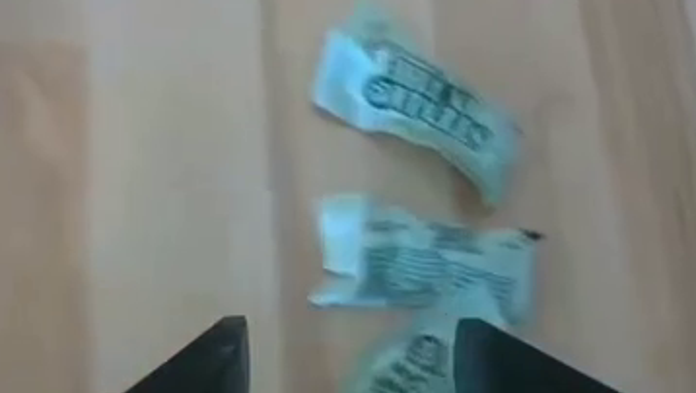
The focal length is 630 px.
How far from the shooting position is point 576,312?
0.16 metres

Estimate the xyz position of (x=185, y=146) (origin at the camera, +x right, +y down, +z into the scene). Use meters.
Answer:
(-0.039, -0.012, 0.150)

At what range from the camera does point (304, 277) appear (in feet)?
0.49

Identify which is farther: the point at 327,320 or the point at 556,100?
the point at 556,100

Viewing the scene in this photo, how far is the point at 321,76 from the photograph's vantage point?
0.516 ft

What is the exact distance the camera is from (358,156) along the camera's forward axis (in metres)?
0.16

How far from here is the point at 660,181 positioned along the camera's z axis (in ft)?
0.58

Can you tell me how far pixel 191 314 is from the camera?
0.14 meters

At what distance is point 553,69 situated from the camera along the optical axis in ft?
0.58

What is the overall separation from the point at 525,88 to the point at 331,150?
57 mm

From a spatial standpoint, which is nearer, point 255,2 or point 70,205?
point 70,205

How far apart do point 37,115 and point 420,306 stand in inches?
3.95

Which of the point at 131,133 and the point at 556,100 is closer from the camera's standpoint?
the point at 131,133

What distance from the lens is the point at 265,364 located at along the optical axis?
5.58 inches

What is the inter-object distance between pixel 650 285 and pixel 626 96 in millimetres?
52

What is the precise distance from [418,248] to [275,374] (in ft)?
0.14

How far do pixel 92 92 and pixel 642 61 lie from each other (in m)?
0.15

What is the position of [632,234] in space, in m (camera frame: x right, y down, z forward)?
(0.074, 0.010, 0.171)

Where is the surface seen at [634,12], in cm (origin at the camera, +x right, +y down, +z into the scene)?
(8.0, -5.2, 18.8)

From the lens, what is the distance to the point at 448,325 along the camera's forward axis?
0.15 meters

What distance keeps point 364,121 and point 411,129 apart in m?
0.01
